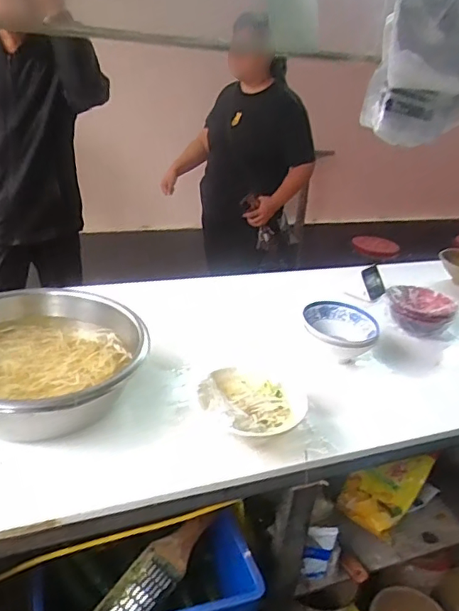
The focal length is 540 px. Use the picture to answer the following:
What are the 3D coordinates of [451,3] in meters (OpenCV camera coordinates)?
(0.482, -0.657, 1.180)

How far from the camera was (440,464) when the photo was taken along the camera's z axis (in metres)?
1.327

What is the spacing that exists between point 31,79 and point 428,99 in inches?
46.12

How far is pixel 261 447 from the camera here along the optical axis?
95.1cm

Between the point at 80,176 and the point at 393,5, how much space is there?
5.155 feet

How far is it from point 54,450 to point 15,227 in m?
1.172

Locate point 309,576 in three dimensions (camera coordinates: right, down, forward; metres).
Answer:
(0.167, 0.567, 1.135)

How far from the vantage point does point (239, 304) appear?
5.810 ft

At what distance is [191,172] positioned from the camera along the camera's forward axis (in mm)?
2495

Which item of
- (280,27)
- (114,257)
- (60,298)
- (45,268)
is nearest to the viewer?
(60,298)

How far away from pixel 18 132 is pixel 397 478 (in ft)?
4.912

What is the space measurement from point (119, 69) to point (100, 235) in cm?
74.6

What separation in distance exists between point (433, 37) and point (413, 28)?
49mm

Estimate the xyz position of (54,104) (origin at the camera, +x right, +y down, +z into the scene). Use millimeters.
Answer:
(-550, -631, 1709)

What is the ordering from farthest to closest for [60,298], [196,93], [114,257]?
[114,257], [196,93], [60,298]

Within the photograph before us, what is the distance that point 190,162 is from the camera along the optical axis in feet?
8.080

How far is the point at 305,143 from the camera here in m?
2.287

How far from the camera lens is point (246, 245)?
7.976 ft

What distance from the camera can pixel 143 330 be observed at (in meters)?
1.035

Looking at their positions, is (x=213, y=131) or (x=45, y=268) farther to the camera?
(x=213, y=131)

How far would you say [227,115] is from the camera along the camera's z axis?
2.337 metres

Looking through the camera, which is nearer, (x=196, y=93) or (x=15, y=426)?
(x=15, y=426)
